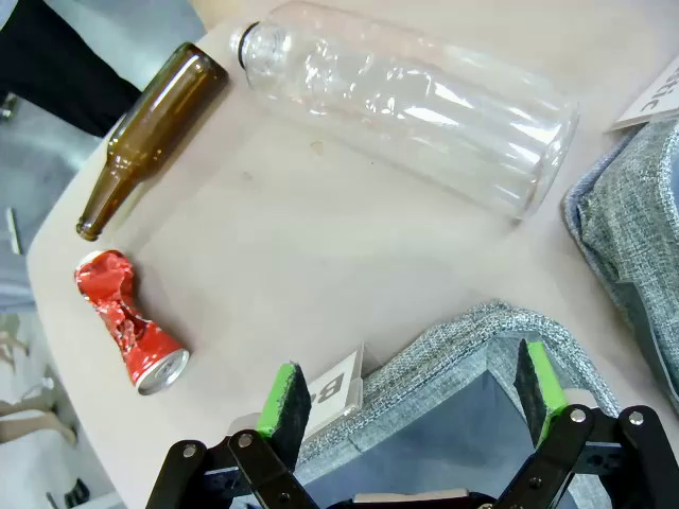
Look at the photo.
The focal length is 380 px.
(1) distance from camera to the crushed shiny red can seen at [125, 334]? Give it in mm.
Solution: ~255 mm
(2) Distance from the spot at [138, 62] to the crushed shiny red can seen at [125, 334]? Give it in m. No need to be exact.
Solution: ~1.66 m
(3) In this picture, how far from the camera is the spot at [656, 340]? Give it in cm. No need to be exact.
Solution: ~15 cm
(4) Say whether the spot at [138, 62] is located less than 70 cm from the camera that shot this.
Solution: Nope
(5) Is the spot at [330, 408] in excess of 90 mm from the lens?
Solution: Yep
